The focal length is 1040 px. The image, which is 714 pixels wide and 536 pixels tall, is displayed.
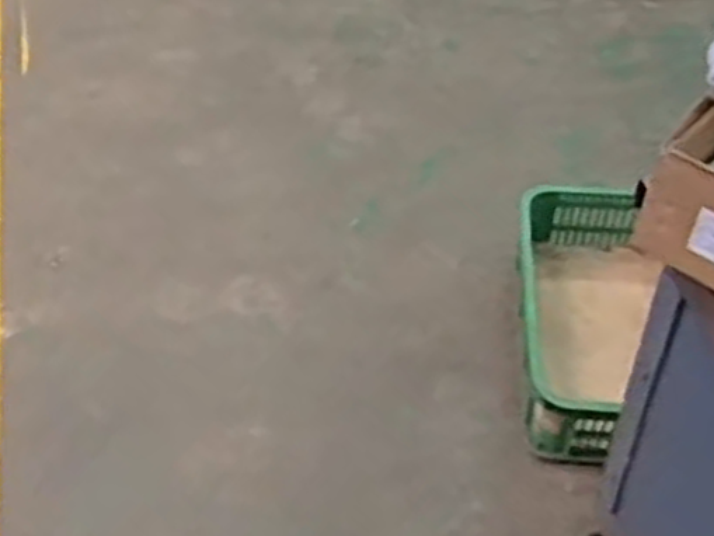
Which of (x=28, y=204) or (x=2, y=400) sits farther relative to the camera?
(x=28, y=204)

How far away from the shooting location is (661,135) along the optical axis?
1.942 m

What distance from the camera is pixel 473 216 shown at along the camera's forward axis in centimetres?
178.3

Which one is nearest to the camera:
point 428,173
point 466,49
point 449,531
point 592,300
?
point 449,531

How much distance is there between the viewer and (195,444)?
4.796 feet

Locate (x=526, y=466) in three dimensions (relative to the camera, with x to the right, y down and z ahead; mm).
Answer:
(239, 280, 1460)

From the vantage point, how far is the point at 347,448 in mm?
1477

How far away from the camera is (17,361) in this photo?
155.6cm

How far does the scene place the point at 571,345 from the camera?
1.580 metres

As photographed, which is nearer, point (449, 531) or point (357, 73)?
point (449, 531)

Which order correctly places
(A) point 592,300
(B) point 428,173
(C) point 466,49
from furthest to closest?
(C) point 466,49, (B) point 428,173, (A) point 592,300

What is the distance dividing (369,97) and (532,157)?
13.34 inches

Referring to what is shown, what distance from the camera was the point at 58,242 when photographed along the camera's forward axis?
173.8cm

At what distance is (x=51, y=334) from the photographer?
159.4 centimetres

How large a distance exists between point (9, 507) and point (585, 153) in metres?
1.168

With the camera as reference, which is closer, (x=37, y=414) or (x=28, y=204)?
(x=37, y=414)

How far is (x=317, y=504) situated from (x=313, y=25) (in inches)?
45.96

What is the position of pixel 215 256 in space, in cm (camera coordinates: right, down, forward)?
(-25.6, -2.1, 186.7)

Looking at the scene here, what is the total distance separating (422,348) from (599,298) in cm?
30.3

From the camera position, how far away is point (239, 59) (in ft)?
6.973

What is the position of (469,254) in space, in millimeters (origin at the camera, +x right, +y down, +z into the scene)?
(185, -22, 1711)

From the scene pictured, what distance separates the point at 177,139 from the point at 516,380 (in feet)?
2.706

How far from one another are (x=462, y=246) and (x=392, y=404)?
0.344m
